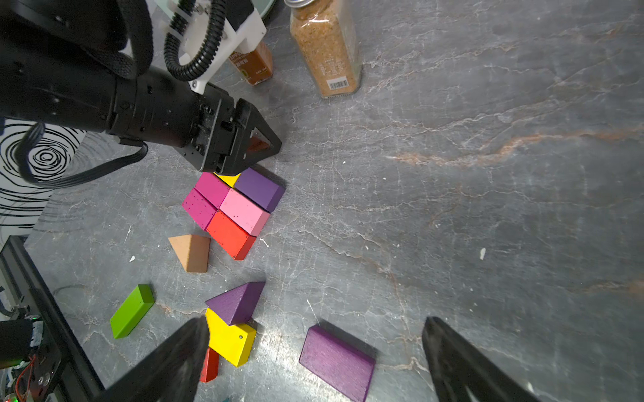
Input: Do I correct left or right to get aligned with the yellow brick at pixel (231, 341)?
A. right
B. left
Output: B
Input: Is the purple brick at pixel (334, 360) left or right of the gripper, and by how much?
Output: 14 millimeters right
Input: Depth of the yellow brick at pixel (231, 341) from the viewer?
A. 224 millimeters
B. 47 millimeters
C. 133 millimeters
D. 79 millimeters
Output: A
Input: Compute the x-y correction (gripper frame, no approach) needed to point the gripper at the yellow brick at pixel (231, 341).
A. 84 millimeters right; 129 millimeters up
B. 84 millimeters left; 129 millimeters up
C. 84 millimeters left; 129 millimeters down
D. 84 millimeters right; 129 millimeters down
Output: C
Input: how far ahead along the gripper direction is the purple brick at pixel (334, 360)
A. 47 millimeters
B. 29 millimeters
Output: A
